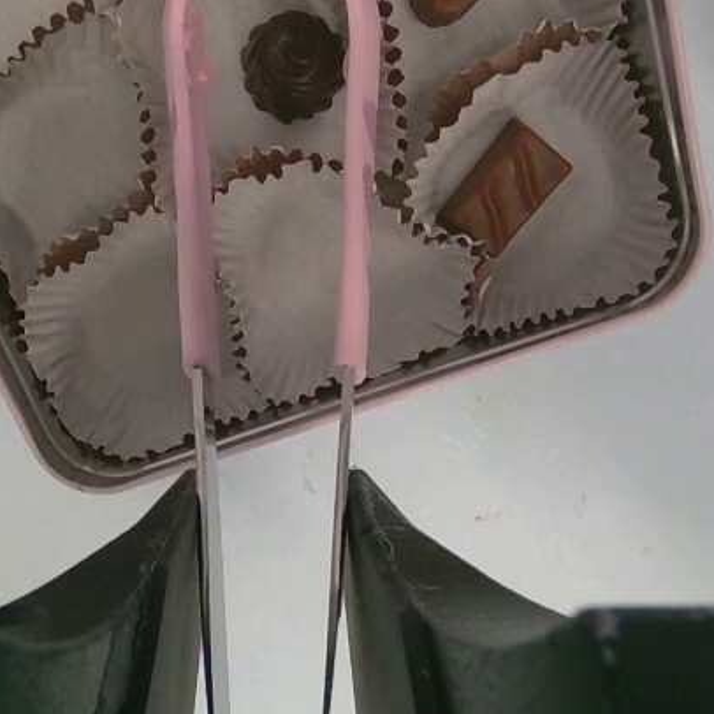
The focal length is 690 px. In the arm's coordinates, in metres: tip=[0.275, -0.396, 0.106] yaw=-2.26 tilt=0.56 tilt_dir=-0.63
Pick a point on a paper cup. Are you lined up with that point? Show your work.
Paper cup: pixel (280, 211)
Spot straight below the gripper: (284, 408)
Gap right in the picture ≈ -0.001 m
Gap up in the picture ≈ 0.053 m
Picture right, in the arm's axes = (cos(yaw), sin(yaw)) = (cos(-2.26), sin(-2.26)) = (-0.636, -0.772)
Picture up, in the arm's axes = (-sin(yaw), cos(yaw)) = (0.772, -0.636)
Move = gap right * picture right + gap up * picture up = -0.001 * (-0.636, -0.772) + 0.053 * (0.772, -0.636) = (0.042, -0.033) m
Goal = tip + move = (0.275, -0.396) + (0.042, -0.033) = (0.317, -0.429) m
Length of the move = sqrt(0.042^2 + (-0.033)^2) = 0.053 m
Lined up (within 0.02 m)? 0.053 >= 0.02, so no
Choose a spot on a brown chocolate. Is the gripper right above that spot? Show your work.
Brown chocolate: pixel (517, 171)
Spot straight below the gripper: (284, 408)
Gap right in the picture ≈ 0.064 m
Gap up in the picture ≈ 0.063 m
Picture right, in the arm's axes = (cos(yaw), sin(yaw)) = (cos(-2.26), sin(-2.26)) = (-0.636, -0.772)
Picture up, in the arm's axes = (-sin(yaw), cos(yaw)) = (0.772, -0.636)
Move = gap right * picture right + gap up * picture up = 0.064 * (-0.636, -0.772) + 0.063 * (0.772, -0.636) = (0.008, -0.089) m
Goal = tip + move = (0.275, -0.396) + (0.008, -0.089) = (0.283, -0.485) m
Length of the move = sqrt(0.008^2 + (-0.089)^2) = 0.089 m
Lined up (within 0.02 m)? 0.089 >= 0.02, so no
